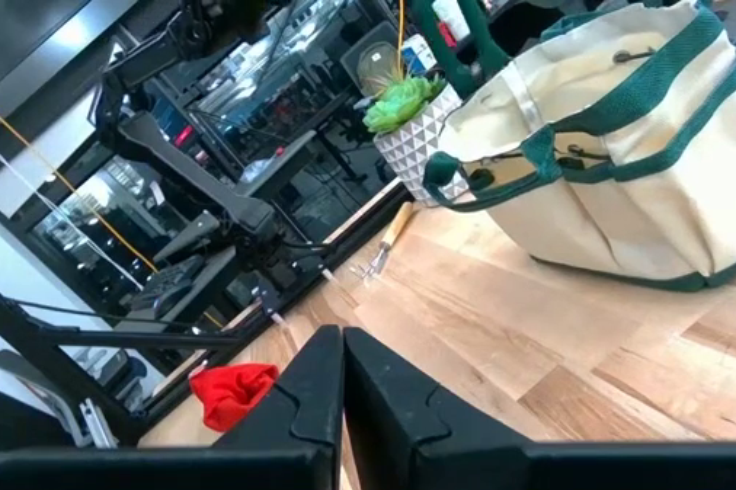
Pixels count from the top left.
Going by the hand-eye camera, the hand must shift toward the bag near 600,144 up.
